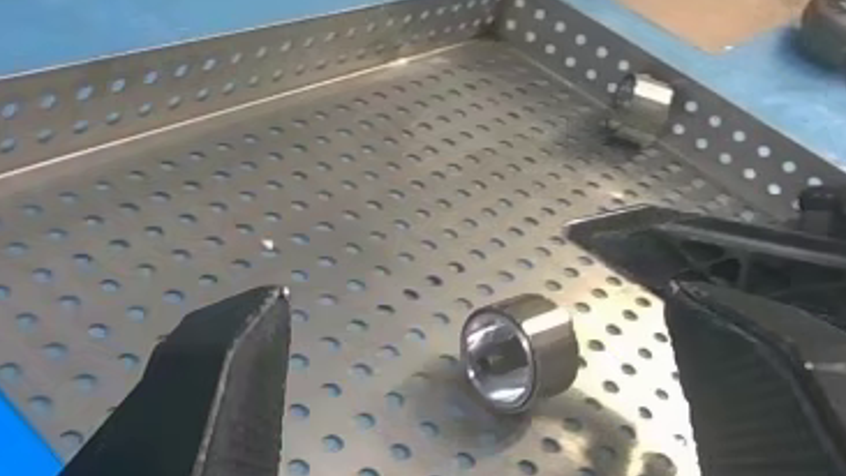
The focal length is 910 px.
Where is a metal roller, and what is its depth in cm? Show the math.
Position in the image: (518, 347)
Edge pixels: (468, 371), (573, 336)
Apparent span = sqrt((573 - 468)^2 + (371 - 336)^2) = 111 px
Physical span ≈ 3.7 cm
Depth = focal length * physical span / apparent span = 910 * 3.7 / 111 = 30.3 cm
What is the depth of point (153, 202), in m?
0.33
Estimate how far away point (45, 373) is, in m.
0.25
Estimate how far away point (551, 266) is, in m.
0.37
